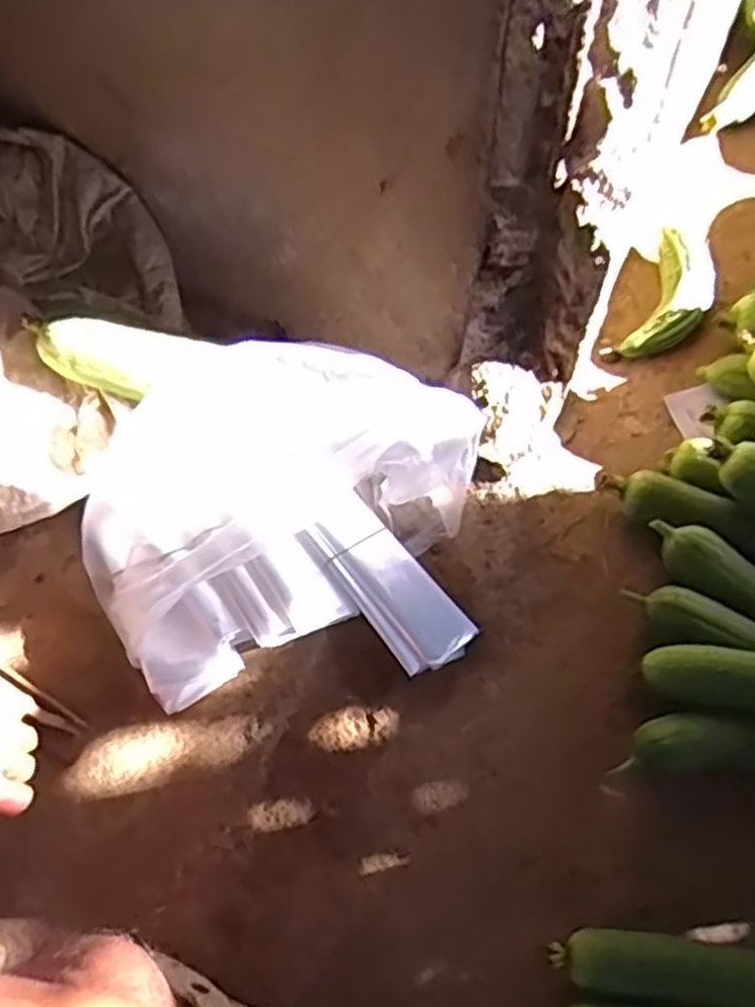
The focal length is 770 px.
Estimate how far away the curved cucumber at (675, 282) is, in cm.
81.9
